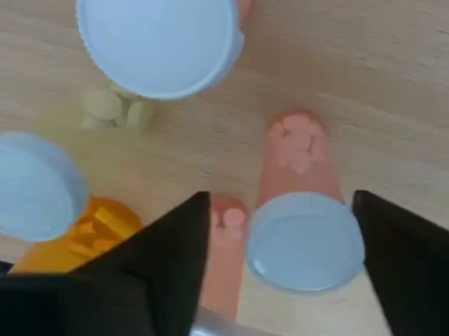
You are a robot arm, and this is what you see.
(1) Fingertips to the white cap at x=156, y=1, what's the distance (centimeters)? Answer in JSON.
Solution: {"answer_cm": 7.5}
